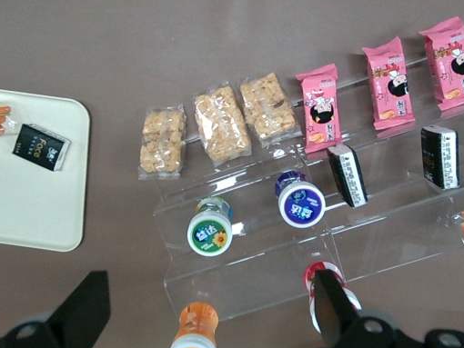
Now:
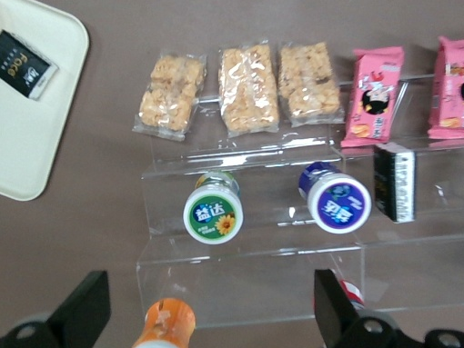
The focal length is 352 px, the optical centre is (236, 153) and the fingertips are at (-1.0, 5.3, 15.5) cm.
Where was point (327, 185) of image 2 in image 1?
[288, 194]
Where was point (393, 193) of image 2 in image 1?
[345, 185]
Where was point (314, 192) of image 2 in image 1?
[280, 200]
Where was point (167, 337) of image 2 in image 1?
[196, 331]
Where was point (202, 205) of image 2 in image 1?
[199, 229]
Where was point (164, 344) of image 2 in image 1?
[193, 336]
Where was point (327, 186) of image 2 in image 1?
[288, 194]
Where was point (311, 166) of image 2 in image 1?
[281, 177]
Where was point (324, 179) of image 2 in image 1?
[285, 189]
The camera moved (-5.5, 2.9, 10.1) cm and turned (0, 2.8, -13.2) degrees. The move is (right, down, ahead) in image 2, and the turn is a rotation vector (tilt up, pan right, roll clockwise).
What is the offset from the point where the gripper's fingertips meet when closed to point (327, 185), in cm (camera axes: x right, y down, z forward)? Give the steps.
In image 1: (288, 194)
Lens distortion: small
Without the rotation = (288, 194) rotated by (0, -2.8, 13.2) degrees = (260, 203)
Shift in x = 260 − 327 = -67 px
Pixels from centre = 260 − 236 = 24 px
Depth = (focal length × move right − pixels from centre × move ahead) ÷ shift = (352 × (-5.5) − 24 × 10.1) ÷ (-67) = (-1936 − 242.4) ÷ (-67) = -2178.4 ÷ (-67) = 32.5 cm
Right of the camera = (x − centre x) × depth ÷ focal length = (327 − 236) × 32.5 ÷ 352 = 8.4 cm
Down from the camera = (y − centre y) × depth ÷ focal length = (185 − 153) × 32.5 ÷ 352 = 3.0 cm
Offset = (right, down, depth) − fingertips = (8.4, 3.0, 32.5) − (-1.0, 5.3, 15.5) = (9.4, -2.3, 17.0) cm
Would the fingertips close on that exact spot? no
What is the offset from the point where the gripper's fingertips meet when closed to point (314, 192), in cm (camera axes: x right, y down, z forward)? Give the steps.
In image 1: (280, 200)
Lens distortion: small
Without the rotation = (280, 200) rotated by (0, -2.8, 13.2) degrees = (251, 207)
Shift in x = 251 − 314 = -63 px
Pixels from centre = 251 − 236 = 15 px
Depth = (focal length × move right − pixels from centre × move ahead) ÷ shift = (352 × (-5.5) − 15 × 10.1) ÷ (-63) = (-1936 − 151.5) ÷ (-63) = -2087.5 ÷ (-63) = 33.1 cm
Right of the camera = (x − centre x) × depth ÷ focal length = (314 − 236) × 33.1 ÷ 352 = 7.3 cm
Down from the camera = (y − centre y) × depth ÷ focal length = (192 − 153) × 33.1 ÷ 352 = 3.7 cm
Offset = (right, down, depth) − fingertips = (7.3, 3.7, 33.1) − (-1.0, 5.3, 15.5) = (8.3, -1.6, 17.6) cm
Would the fingertips close on that exact spot? no
